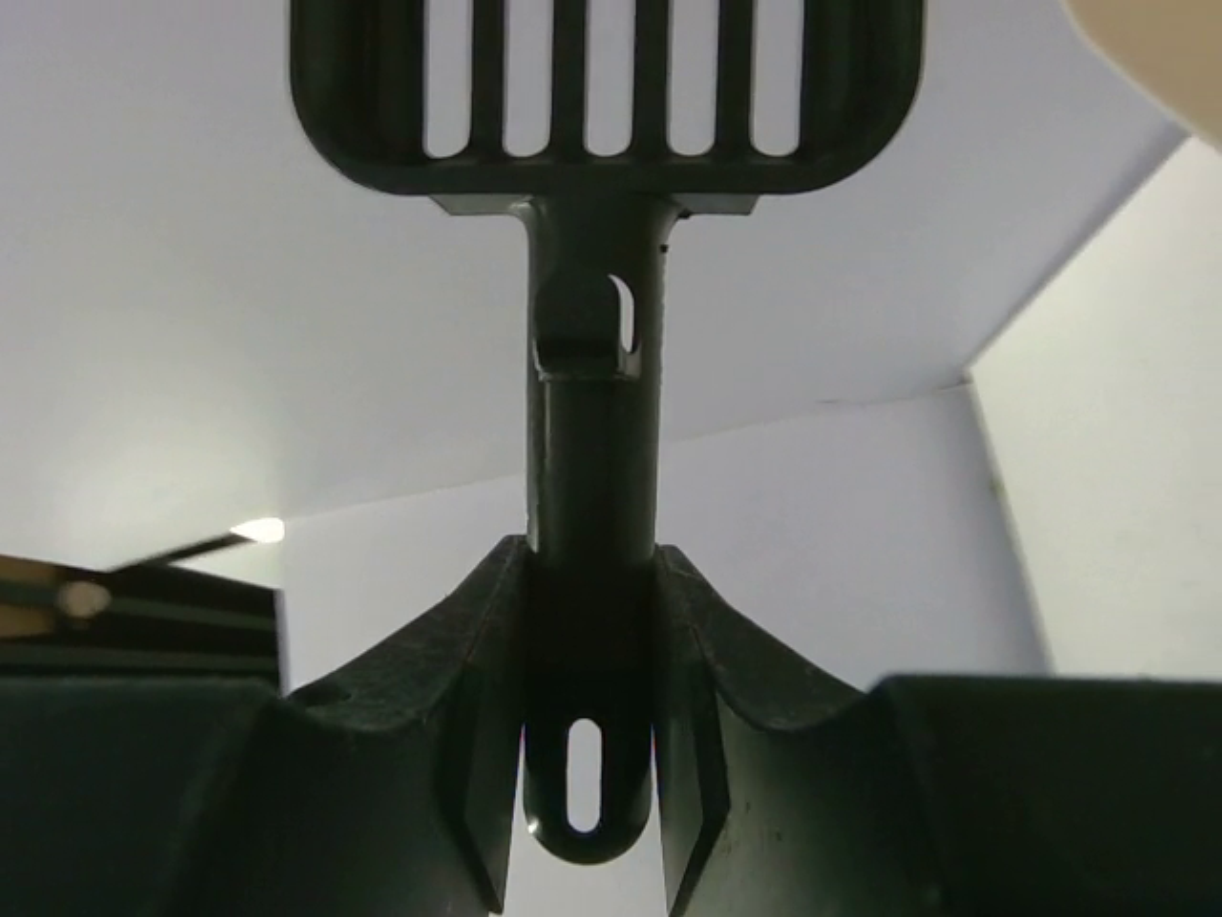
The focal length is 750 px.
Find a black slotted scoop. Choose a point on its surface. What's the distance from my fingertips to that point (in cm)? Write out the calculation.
Where the fingertips would meet: at (592, 550), depth ≈ 14.9 cm
Black slotted scoop: at (600, 214), depth ≈ 11.7 cm
Ahead = object depth − fingertip depth = 11.7 − 14.9 = -3.2 cm
Right of the fingertips ≈ 0.2 cm
Down from the fingertips ≈ -5.6 cm
Distance = √(ahead² + right² + down²) = √((-3.2)² + 0.2² + (-5.6)²) = 6.5 cm
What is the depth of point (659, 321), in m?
0.122
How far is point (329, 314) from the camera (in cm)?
55.2
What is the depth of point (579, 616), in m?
0.123
